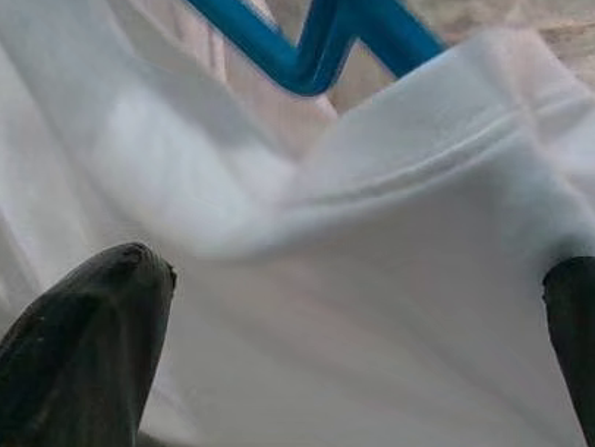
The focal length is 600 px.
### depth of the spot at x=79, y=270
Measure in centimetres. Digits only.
8.7

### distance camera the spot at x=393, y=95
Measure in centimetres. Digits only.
9.6

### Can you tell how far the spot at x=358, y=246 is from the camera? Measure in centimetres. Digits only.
10.5

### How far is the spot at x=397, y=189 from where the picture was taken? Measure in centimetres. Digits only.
9.5

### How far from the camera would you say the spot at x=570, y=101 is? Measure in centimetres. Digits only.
9.9

